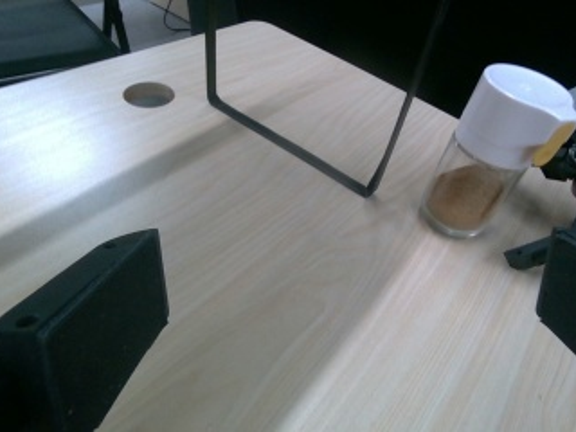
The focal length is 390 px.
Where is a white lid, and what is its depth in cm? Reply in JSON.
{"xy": [521, 119], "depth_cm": 23.1}
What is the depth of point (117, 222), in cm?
26.4
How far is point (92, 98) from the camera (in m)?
0.361
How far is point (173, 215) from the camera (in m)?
0.278
